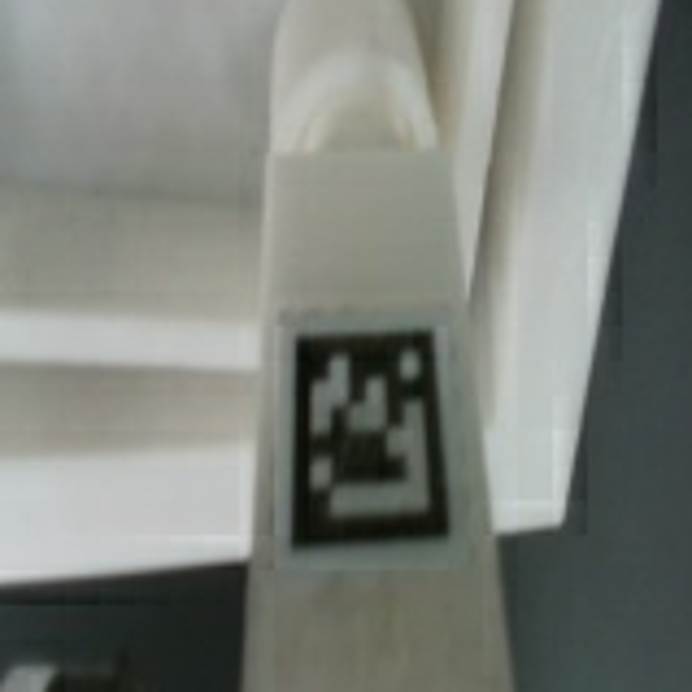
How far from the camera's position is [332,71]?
0.401 ft

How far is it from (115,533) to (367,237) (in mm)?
84

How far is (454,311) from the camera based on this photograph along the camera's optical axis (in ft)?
0.330

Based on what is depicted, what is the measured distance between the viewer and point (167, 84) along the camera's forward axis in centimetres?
15.0

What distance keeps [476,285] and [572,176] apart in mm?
23

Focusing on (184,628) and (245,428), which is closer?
(245,428)

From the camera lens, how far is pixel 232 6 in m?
0.145

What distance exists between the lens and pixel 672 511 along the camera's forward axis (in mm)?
218

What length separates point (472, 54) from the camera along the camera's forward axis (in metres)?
0.124

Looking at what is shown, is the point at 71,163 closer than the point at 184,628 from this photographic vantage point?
Yes

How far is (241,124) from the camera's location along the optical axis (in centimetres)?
15.5

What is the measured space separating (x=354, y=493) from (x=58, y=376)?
9.1 centimetres

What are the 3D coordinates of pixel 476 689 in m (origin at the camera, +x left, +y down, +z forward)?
(-0.015, 0.022, 0.078)

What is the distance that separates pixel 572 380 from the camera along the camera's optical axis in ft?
0.504

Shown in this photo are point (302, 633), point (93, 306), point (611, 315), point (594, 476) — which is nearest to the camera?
point (302, 633)

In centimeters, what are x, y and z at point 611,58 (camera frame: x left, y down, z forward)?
(-4.9, -3.0, 12.6)

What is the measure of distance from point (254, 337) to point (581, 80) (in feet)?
0.229

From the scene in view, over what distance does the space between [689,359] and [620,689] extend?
9.0cm

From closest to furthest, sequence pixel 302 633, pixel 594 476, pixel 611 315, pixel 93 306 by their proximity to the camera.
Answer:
1. pixel 302 633
2. pixel 93 306
3. pixel 611 315
4. pixel 594 476

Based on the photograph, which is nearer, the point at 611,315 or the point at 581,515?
the point at 611,315

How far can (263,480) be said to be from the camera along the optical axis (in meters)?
0.090

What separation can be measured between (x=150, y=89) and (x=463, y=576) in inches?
3.90

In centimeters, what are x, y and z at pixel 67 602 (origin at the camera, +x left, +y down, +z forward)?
(8.3, 4.3, 21.2)
